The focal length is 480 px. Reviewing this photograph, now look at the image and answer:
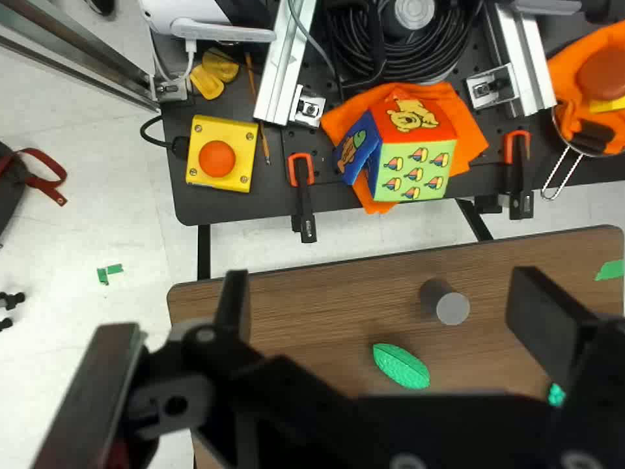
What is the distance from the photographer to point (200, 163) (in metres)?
0.56

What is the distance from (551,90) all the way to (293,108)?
29.6cm

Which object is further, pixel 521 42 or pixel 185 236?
pixel 185 236

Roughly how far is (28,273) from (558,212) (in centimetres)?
147.2

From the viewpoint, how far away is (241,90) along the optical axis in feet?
1.90

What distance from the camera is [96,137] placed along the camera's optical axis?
1.24 m

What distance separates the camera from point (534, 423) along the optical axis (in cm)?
8.9

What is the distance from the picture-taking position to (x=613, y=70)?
553 mm

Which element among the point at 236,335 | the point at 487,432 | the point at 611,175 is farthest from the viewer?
the point at 611,175

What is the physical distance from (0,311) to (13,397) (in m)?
0.26

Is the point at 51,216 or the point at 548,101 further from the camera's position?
the point at 51,216

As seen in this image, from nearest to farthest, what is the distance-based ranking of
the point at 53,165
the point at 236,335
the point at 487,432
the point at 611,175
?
the point at 487,432 → the point at 236,335 → the point at 611,175 → the point at 53,165

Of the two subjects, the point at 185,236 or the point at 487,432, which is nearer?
the point at 487,432

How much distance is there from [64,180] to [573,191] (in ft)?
4.52

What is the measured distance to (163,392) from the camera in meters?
0.11

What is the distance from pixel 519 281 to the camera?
0.511 ft

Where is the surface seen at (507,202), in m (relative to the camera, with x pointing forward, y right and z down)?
(0.626, 0.251, -0.042)

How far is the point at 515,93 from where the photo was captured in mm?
557

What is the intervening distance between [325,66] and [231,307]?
504 mm

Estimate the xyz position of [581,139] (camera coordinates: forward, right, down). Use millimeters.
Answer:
(591, 325, -115)

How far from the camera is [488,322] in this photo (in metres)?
0.68

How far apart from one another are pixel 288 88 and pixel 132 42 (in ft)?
2.68

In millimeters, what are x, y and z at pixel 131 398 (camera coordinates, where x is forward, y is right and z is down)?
(96, -37, 33)
